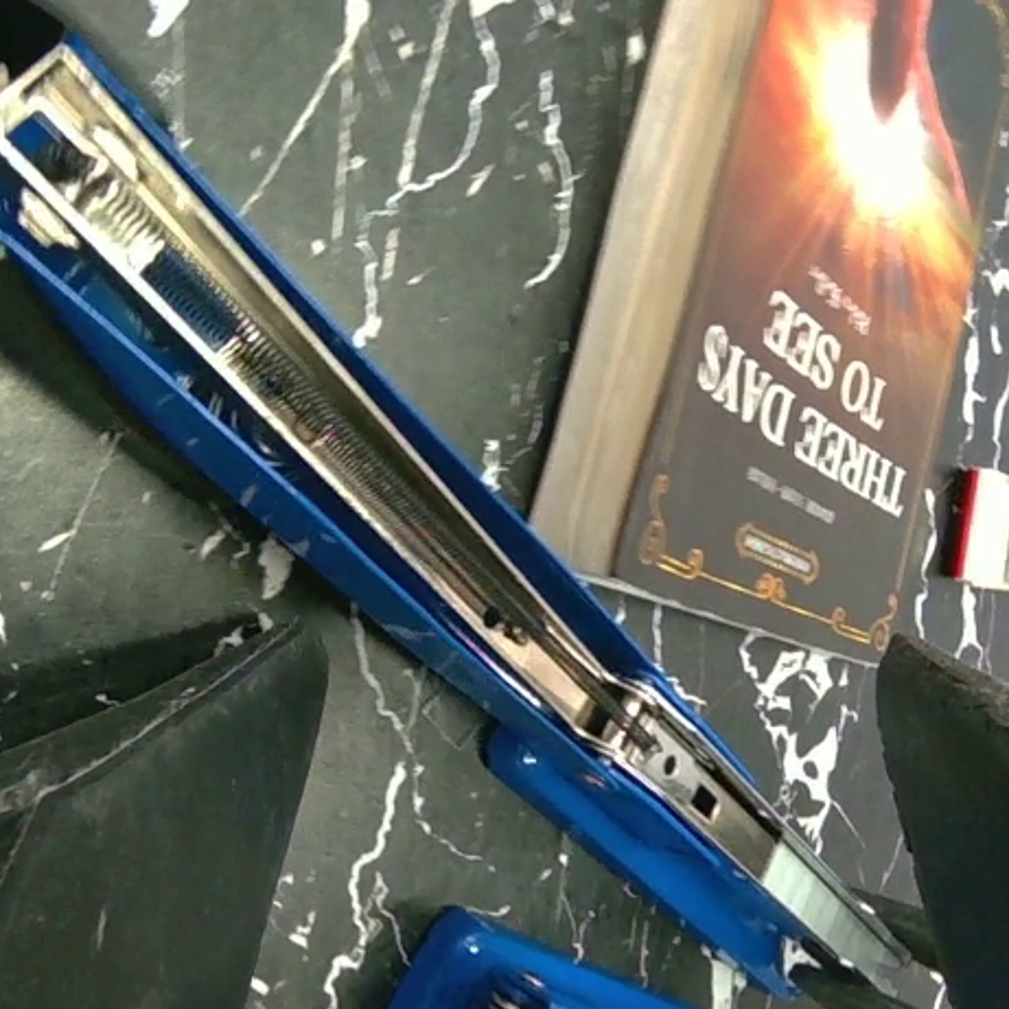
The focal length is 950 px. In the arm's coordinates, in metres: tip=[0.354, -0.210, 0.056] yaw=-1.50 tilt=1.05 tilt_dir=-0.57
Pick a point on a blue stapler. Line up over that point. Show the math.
Blue stapler: pixel (20, 174)
Where the gripper would land: (535, 634)
Offset right in the image ≈ -0.071 m
Offset up in the image ≈ 0.062 m
Image right, in the arm's axes = (cos(yaw), sin(yaw)) = (cos(-1.50), sin(-1.50)) = (0.071, -0.997)
Image up, in the arm's axes = (-sin(yaw), cos(yaw)) = (0.997, 0.071)
Move = offset right × image right + offset up × image up = -0.071 × (0.071, -0.997) + 0.062 × (0.997, 0.071) = (0.057, 0.075) m
New position = tip + move = (0.354, -0.210) + (0.057, 0.075) = (0.411, -0.135) m
Distance to move = √(0.057² + 0.075²) = 0.094 m
Lined up before moving (within 0.02 m)? 0.094 ≥ 0.02, so no
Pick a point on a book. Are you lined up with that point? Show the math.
Book: pixel (749, 425)
Where the gripper would land: (535, 634)
Offset right in the image ≈ 0.073 m
Offset up in the image ≈ 0.034 m
Image right, in the arm's axes = (cos(yaw), sin(yaw)) = (cos(-1.50), sin(-1.50)) = (0.071, -0.997)
Image up, in the arm's axes = (-sin(yaw), cos(yaw)) = (0.997, 0.071)
Move = offset right × image right + offset up × image up = 0.073 × (0.071, -0.997) + 0.034 × (0.997, 0.071) = (0.039, -0.070) m
New position = tip + move = (0.354, -0.210) + (0.039, -0.070) = (0.393, -0.280) m
Distance to move = √(0.039² + (-0.070)²) = 0.080 m
Lined up (within 0.02 m)? 0.080 ≥ 0.02, so no
